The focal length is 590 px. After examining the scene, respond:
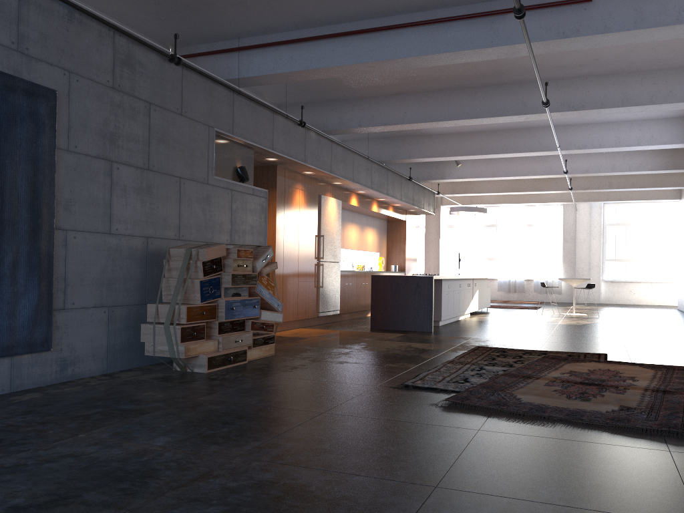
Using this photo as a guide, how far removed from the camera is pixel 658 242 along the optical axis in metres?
21.5

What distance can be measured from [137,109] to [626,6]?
16.5 feet

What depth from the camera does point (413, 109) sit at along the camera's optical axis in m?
9.74

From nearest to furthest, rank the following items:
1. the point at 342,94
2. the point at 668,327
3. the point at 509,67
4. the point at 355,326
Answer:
1. the point at 509,67
2. the point at 342,94
3. the point at 355,326
4. the point at 668,327

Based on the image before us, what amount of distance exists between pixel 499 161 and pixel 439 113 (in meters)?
5.81

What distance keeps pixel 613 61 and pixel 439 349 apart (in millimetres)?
4621

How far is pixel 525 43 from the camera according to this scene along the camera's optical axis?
20.6 ft

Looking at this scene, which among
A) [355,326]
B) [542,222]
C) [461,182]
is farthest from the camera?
[542,222]

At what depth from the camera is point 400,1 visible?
6462 mm

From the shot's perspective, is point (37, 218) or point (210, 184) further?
point (210, 184)

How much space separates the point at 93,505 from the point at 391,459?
57.3 inches

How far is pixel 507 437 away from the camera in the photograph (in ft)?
12.0

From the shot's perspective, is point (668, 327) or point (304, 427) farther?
point (668, 327)

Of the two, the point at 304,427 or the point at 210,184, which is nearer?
the point at 304,427

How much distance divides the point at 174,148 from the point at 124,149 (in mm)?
744

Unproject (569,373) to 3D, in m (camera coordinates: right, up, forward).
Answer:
(2.03, -1.04, 5.92)

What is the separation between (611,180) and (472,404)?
14160mm

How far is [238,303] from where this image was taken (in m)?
6.39

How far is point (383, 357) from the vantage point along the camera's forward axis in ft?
23.1

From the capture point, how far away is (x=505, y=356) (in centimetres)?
714

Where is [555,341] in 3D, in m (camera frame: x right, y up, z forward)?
(2.86, -1.10, 9.00)

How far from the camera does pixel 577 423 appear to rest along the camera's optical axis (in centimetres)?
400

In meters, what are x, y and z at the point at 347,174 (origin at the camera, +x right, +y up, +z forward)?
(-0.38, 1.76, 11.00)
